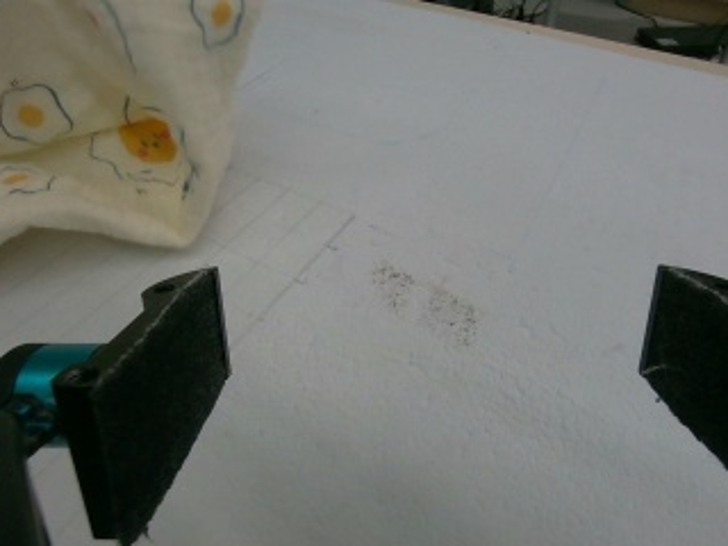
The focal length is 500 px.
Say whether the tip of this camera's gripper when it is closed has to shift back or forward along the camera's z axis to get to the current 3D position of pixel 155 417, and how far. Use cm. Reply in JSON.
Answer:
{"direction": "back", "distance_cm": 4.0}

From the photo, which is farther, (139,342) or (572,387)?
(572,387)

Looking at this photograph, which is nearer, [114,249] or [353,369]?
[353,369]

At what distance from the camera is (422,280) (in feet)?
0.69

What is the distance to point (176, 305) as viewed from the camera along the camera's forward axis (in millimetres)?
80

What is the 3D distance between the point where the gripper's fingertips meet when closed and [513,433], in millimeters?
77

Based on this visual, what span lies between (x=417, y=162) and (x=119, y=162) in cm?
14.6

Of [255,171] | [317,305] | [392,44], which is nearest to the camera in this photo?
[317,305]

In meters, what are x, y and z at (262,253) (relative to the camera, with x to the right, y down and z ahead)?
(-0.045, -0.009, 0.221)

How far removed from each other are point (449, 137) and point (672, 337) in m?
0.22

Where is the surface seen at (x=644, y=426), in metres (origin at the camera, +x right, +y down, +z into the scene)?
(0.095, 0.052, 0.163)

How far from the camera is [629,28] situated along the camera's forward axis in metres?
1.97

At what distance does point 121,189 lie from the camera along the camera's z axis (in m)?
0.22

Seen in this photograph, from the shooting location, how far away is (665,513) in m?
0.14

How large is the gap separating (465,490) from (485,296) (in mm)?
80

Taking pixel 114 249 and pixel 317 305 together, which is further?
pixel 114 249

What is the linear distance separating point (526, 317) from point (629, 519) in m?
0.08

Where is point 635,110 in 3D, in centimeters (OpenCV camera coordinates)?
(17.3, -10.4, 30.7)

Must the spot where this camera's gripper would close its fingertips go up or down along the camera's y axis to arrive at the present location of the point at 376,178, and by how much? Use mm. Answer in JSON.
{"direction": "up", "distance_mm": 58}

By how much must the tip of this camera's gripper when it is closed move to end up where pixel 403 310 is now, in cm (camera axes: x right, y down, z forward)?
(0.3, 0.7, 8.7)

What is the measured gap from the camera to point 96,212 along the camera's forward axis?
0.20 m

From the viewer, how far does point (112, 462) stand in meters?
0.06

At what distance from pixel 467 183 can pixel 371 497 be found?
16.5 centimetres

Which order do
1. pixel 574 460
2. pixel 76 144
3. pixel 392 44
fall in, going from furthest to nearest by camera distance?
pixel 392 44 > pixel 76 144 > pixel 574 460

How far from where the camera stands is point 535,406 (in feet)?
0.55

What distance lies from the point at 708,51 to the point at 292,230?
2.13m

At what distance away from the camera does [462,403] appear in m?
0.17
